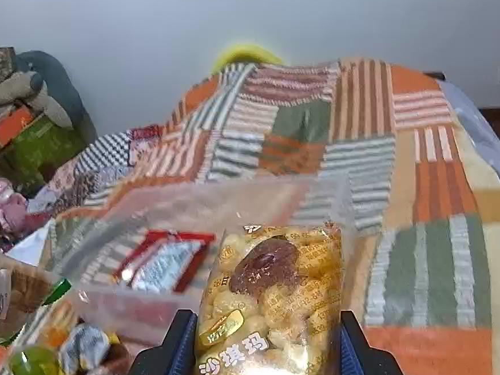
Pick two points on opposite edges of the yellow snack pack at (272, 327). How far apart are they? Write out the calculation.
Actual size ≈ 4.4 cm
Opposite edges: (199, 318), (337, 335)
Size in the image = √((337 - 199)² + (335 - 318)²) = 139 px
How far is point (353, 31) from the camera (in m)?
1.304
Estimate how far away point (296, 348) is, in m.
0.097
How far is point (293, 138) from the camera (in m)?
0.614
